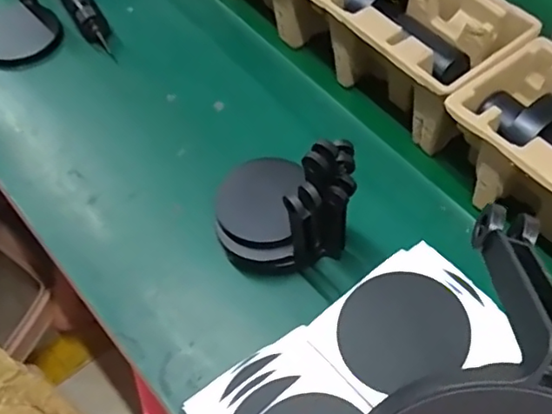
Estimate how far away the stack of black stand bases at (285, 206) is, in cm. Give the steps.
Endpoints: (216, 193), (354, 192)
Physical size ≈ 12.5 cm
Apparent size = √((354 − 216)² + (193 − 192)²) = 138 px
Focal length ≈ 570 px
Distance from the camera = focal length × physical size / apparent size = 570 × 12.5 / 138 = 51.6 cm
